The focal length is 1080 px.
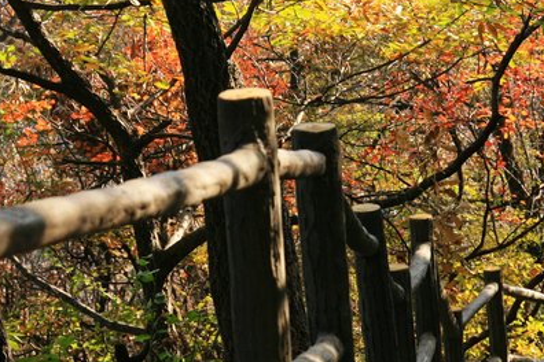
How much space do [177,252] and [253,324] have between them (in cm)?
475

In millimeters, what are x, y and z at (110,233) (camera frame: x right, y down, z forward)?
(-1371, 448, 9280)

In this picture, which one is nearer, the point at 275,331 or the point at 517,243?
the point at 275,331

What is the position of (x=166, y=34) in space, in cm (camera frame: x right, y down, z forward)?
(-88, -123, 911)

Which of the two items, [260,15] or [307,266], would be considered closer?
[307,266]

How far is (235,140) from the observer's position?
2.58 meters

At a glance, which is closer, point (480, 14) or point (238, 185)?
point (238, 185)

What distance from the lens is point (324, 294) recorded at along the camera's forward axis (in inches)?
127

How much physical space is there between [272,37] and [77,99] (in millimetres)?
2255

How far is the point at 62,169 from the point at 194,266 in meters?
1.64

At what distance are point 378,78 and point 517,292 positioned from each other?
4647 mm

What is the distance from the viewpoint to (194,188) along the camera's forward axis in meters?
2.17

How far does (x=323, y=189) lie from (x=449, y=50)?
5.79 metres

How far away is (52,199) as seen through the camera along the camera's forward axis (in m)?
1.80

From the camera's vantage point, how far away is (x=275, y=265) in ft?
8.48

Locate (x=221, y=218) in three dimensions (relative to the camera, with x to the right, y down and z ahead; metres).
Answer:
(-0.24, 0.18, 5.15)

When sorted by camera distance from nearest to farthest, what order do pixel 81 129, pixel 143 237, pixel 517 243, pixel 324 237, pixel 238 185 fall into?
pixel 238 185 < pixel 324 237 < pixel 143 237 < pixel 81 129 < pixel 517 243

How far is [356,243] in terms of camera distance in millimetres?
3556

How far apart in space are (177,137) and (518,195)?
5.88 meters

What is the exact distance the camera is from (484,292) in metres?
6.20

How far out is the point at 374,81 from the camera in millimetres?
10791

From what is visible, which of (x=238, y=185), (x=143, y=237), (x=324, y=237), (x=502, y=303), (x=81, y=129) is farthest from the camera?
(x=81, y=129)

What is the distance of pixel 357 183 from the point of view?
10396 mm
